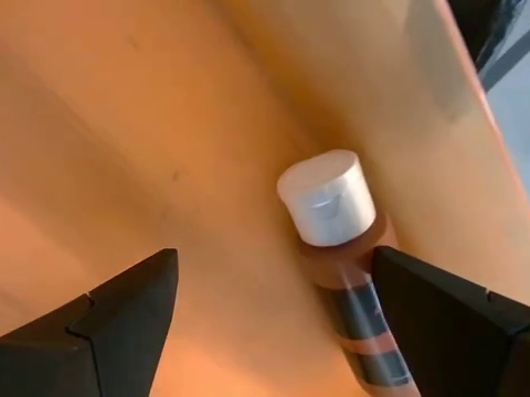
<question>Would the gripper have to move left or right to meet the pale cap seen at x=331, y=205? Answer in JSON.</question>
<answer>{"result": "right"}</answer>
